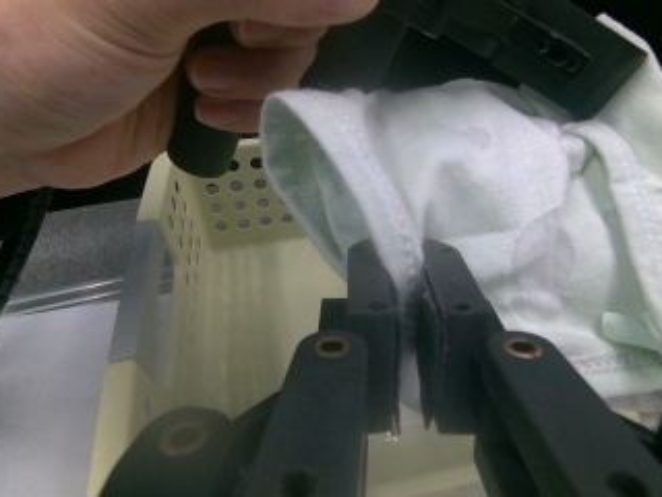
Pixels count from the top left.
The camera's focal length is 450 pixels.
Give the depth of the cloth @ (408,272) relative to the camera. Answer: about 9.1 centimeters
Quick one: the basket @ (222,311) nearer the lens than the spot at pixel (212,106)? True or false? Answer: false
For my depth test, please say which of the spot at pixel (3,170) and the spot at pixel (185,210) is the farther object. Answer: the spot at pixel (185,210)
